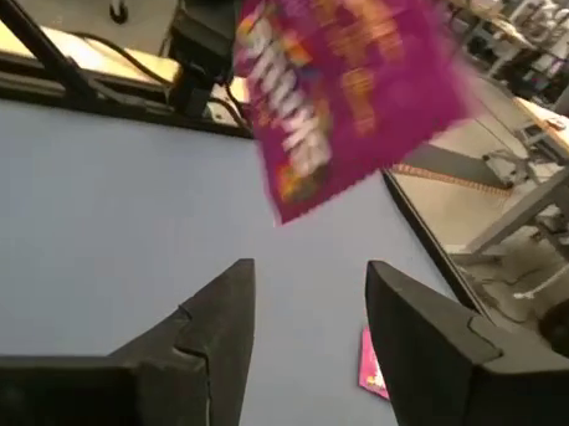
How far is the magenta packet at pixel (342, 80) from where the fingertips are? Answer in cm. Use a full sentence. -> Right now, the magenta packet at pixel (342, 80) is 5.1 centimeters from the gripper tips.
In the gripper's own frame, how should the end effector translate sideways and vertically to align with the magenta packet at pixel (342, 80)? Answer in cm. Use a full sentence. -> In the gripper's frame, pointing the fingers straight at the magenta packet at pixel (342, 80) calls for a shift of 0.6 centimeters to the right and 4.9 centimeters up.
